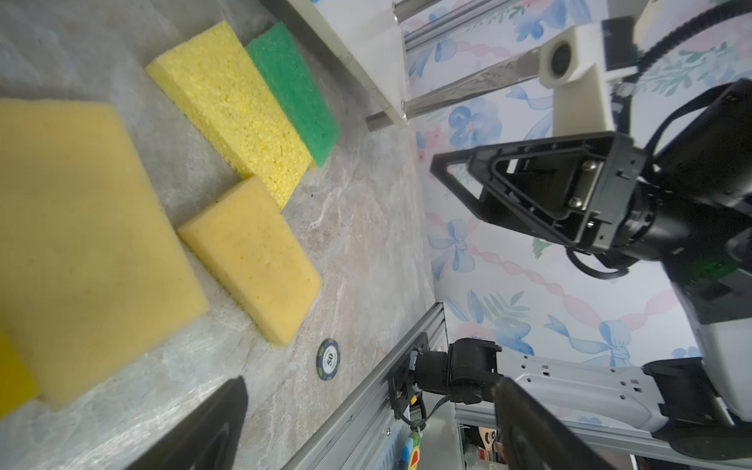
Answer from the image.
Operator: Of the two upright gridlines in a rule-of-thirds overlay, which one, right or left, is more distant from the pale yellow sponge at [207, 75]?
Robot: right
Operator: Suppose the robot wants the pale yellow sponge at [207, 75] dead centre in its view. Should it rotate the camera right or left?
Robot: left
